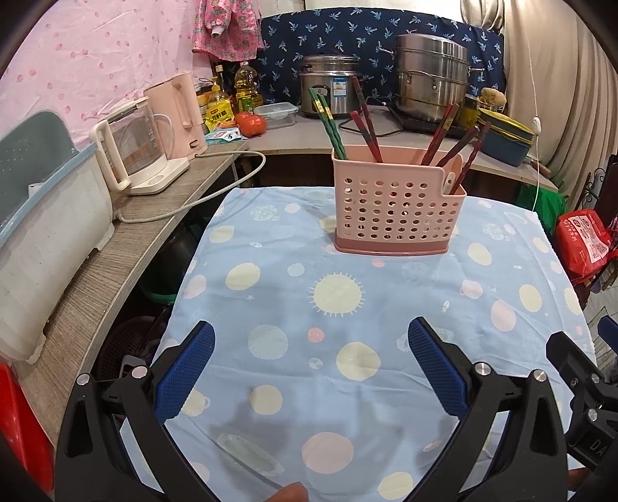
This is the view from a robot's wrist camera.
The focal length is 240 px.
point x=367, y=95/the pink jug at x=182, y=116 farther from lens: point x=367, y=95
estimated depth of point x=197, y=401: 0.204 metres
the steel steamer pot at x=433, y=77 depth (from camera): 0.522 metres
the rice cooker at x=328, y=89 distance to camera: 0.700 metres
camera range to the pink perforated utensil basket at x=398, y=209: 0.288 metres
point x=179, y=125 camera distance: 0.478 metres
